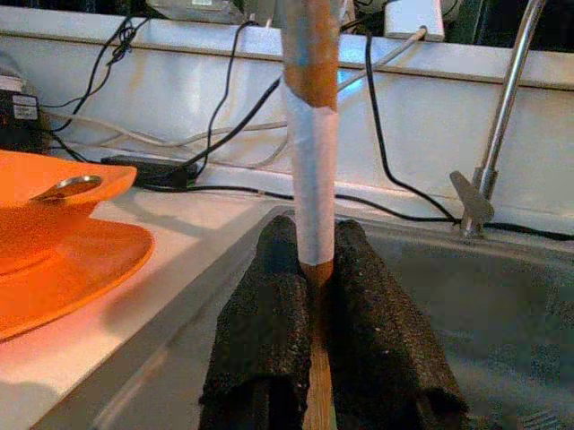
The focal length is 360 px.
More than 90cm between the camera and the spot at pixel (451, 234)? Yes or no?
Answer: no
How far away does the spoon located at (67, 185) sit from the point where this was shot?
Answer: roughly 18.5cm
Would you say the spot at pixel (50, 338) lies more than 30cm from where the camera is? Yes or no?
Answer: no
